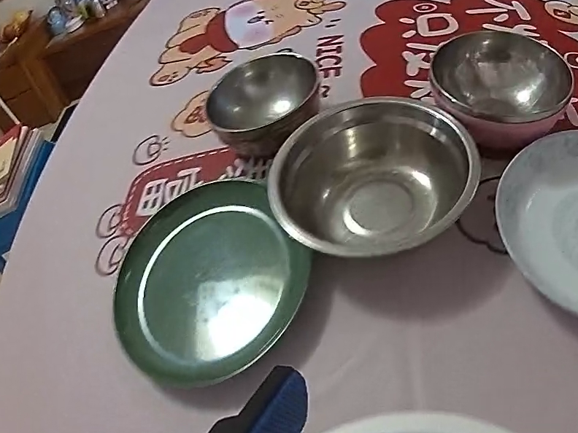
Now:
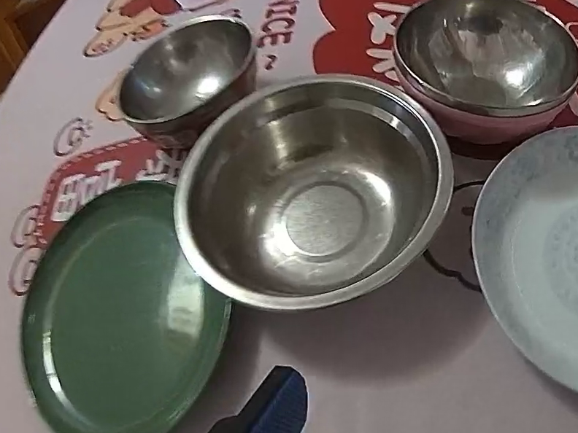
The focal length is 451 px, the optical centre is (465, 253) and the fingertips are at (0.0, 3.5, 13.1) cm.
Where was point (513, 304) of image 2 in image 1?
[530, 259]
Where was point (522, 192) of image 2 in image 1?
[533, 180]
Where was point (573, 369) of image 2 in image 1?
out of view
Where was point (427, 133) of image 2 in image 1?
[459, 138]
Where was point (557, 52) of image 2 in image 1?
[554, 75]
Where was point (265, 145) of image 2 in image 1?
[336, 148]
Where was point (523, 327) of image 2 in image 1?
[537, 275]
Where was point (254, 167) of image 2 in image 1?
[327, 164]
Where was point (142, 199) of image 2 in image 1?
[229, 192]
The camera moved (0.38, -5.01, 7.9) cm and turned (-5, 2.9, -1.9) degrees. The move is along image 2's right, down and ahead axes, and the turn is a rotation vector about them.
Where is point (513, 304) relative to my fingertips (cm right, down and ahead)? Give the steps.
Same point in image 1: (530, 259)
Lens distortion: small
With the camera's turn undone = (530, 259) rotated by (5, -2.9, 1.9) degrees = (507, 221)
Shift in y = 221 - 304 = -83 px
Pixels from centre = 221 - 253 = -32 px
Depth = (focal length × move down - pixels from centre × move ahead) / shift = (451 × (-5.01) - (-32) × 7.9) / (-83) = (-2259.51 - (-252.8)) / (-83) = -2006.71 / (-83) = 24.2 cm
Right of the camera = (x - centre x) × depth / focal length = (513 - 465) × 24.2 / 451 = 2.6 cm
Down from the camera = (y - centre y) × depth / focal length = (304 - 253) × 24.2 / 451 = 2.7 cm
Offset = (right, down, depth) - fingertips = (2.6, 2.7, 24.2) - (0.0, 3.5, 13.1) = (2.6, -0.8, 11.1) cm
Between the fingers? no
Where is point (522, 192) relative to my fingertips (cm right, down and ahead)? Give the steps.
Same point in image 1: (533, 180)
Lens distortion: small
With the camera's turn undone = (533, 180) rotated by (5, -2.9, 1.9) degrees = (514, 142)
Shift in y = 142 - 192 = -50 px
Pixels from centre = 142 - 253 = -111 px
Depth = (focal length × move down - pixels from centre × move ahead) / shift = (451 × (-5.01) - (-111) × 7.9) / (-50) = (-2259.51 - (-876.9)) / (-50) = -1382.61 / (-50) = 27.7 cm
Right of the camera = (x - centre x) × depth / focal length = (522 - 465) × 27.7 / 451 = 3.5 cm
Down from the camera = (y - centre y) × depth / focal length = (192 - 253) × 27.7 / 451 = -3.7 cm
Offset = (right, down, depth) - fingertips = (3.5, -3.7, 27.7) - (0.0, 3.5, 13.1) = (3.5, -7.2, 14.6) cm
Between the fingers? no
